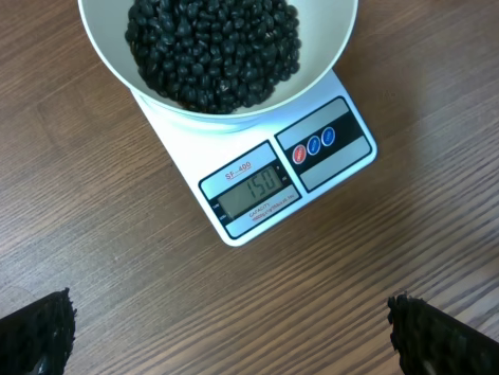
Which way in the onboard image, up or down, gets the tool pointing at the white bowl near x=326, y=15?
up
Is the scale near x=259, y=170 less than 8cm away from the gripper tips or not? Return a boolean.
False
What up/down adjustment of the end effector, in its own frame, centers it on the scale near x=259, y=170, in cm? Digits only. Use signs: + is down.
3.5
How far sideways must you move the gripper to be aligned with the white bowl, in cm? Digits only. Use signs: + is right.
6.0
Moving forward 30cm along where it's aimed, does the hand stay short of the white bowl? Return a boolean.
False
